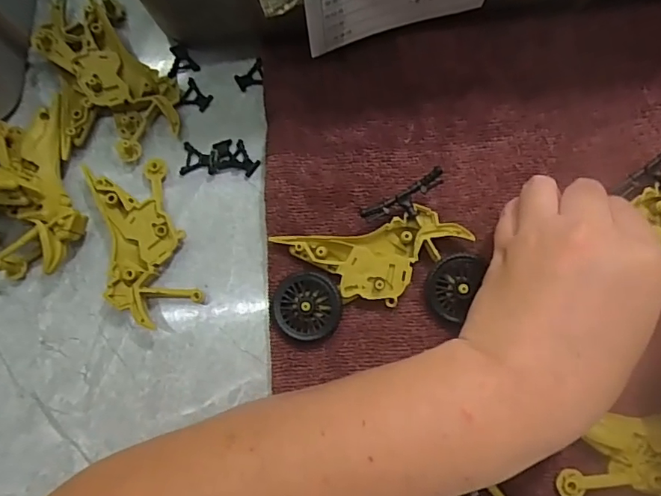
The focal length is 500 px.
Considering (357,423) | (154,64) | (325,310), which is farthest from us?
(154,64)

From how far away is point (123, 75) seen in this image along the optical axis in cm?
30.7

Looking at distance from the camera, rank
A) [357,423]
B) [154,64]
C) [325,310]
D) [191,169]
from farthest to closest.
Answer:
[154,64] → [191,169] → [325,310] → [357,423]

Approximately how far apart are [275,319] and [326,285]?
3.4 centimetres

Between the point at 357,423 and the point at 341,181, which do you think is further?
the point at 341,181

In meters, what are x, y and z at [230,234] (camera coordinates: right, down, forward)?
(-0.059, -0.008, 0.299)

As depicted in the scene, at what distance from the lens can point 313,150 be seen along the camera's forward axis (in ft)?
0.971

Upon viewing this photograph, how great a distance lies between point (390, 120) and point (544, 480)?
0.690ft

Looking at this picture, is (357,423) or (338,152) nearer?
(357,423)

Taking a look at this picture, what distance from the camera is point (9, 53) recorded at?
0.308 meters

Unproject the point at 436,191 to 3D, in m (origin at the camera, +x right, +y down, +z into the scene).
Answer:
(0.061, -0.032, 0.288)

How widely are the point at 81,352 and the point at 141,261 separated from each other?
0.209 feet

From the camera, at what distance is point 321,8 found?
265mm

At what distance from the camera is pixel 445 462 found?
19.1 centimetres

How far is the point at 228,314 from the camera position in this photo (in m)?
0.290

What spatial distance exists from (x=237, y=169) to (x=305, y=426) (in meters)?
0.163

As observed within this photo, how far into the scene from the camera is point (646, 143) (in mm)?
282

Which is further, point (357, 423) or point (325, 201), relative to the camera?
point (325, 201)

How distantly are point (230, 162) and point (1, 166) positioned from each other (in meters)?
0.130

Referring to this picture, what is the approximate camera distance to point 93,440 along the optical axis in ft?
0.926

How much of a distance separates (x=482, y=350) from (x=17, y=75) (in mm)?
320

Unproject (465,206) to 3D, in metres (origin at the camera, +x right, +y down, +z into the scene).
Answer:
(0.077, -0.024, 0.286)

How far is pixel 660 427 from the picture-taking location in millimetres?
252
